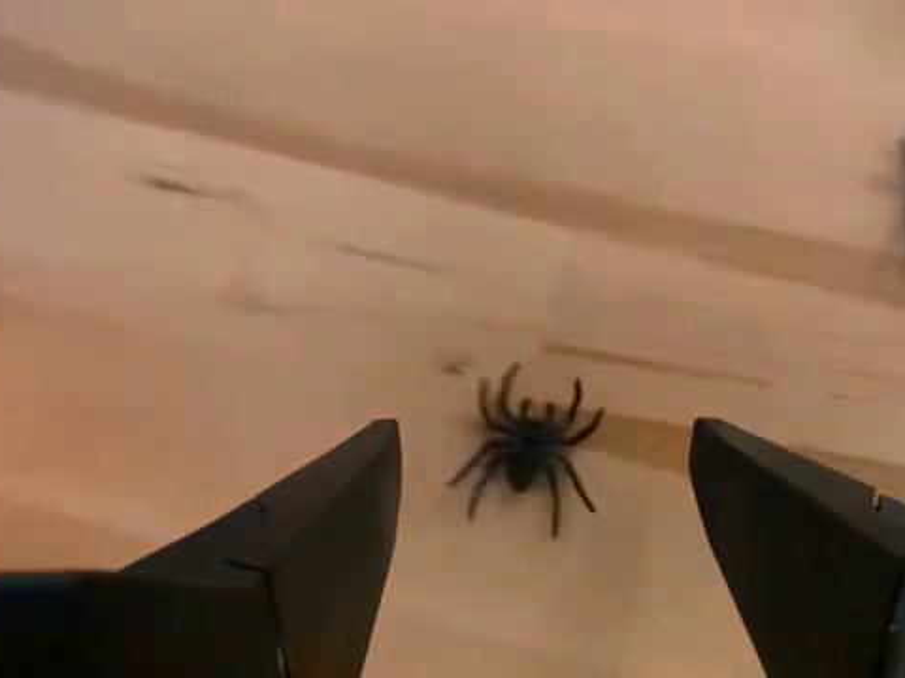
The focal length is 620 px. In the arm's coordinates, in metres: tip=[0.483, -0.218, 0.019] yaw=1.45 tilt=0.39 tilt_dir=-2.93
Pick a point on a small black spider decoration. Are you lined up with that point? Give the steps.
Small black spider decoration: pixel (530, 441)
Where the gripper would land: (561, 428)
Offset right in the picture ≈ -0.007 m
Offset up in the picture ≈ -0.003 m
Picture right, in the arm's axes = (cos(yaw), sin(yaw)) = (cos(1.45), sin(1.45)) = (0.121, 0.993)
Picture up, in the arm's axes = (-sin(yaw), cos(yaw)) = (-0.993, 0.121)
Move = offset right × picture right + offset up × picture up = -0.007 × (0.121, 0.993) + (-0.003) × (-0.993, 0.121) = (0.002, -0.007) m
Target = tip + move = (0.483, -0.218) + (0.002, -0.007) = (0.485, -0.225) m
Distance to move = √(0.002² + (-0.007)²) = 0.007 m
Lined up (within 0.02 m)? 0.007 < 0.02, so yes
